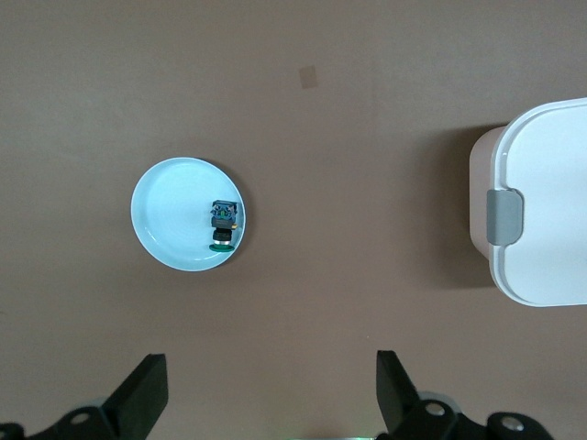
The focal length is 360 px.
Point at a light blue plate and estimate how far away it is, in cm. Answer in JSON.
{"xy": [170, 220], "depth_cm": 58.5}
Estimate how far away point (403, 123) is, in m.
0.528
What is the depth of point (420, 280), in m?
0.582
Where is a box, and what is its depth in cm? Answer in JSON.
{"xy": [550, 203], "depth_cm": 39.2}
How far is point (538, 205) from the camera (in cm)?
39.3
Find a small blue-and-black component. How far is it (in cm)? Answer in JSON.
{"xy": [223, 224], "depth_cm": 55.0}
